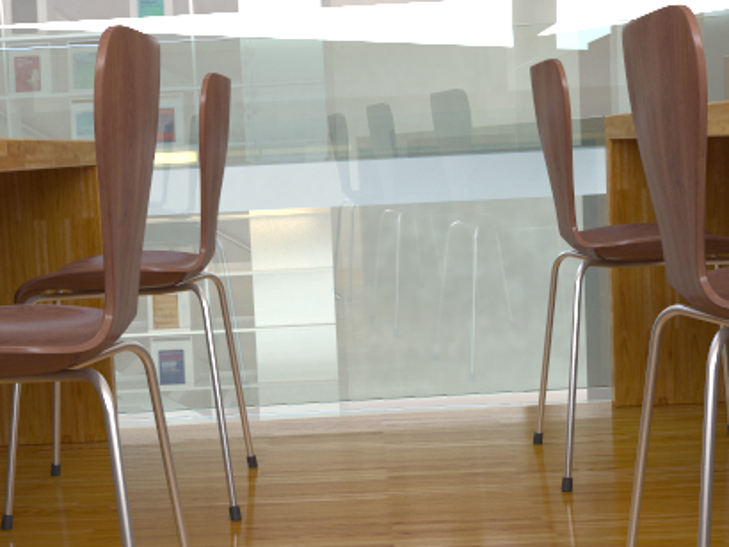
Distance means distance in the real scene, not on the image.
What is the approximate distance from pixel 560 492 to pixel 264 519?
1.59 feet

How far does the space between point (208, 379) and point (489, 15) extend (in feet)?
16.4

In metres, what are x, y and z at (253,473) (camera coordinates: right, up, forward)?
(-0.20, -0.36, 2.79)

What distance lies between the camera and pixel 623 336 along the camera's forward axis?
3.30 meters

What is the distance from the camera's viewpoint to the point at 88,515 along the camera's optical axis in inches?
98.5

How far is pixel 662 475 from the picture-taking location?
2.64 meters

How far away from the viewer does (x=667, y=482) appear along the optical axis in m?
2.58

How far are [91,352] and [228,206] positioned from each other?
1757 millimetres

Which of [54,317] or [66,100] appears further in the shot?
[66,100]

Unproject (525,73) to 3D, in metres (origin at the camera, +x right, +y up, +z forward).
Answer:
(0.33, 0.41, 3.30)

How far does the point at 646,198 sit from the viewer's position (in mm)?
3278

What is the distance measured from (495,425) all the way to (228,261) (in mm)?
647

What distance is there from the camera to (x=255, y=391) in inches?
130

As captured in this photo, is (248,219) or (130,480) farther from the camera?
(248,219)

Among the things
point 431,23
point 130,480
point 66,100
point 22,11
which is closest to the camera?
point 130,480

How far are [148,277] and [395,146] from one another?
979 mm

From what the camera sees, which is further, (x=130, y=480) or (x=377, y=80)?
(x=377, y=80)

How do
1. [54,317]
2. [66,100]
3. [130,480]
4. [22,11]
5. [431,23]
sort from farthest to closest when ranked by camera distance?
1. [22,11]
2. [431,23]
3. [66,100]
4. [130,480]
5. [54,317]

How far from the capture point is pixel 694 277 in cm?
168

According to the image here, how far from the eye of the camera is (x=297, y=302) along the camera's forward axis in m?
3.30

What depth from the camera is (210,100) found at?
7.94 feet

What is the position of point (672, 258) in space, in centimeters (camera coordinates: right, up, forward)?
(34, 2, 178)

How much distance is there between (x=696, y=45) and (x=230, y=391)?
6.29 feet
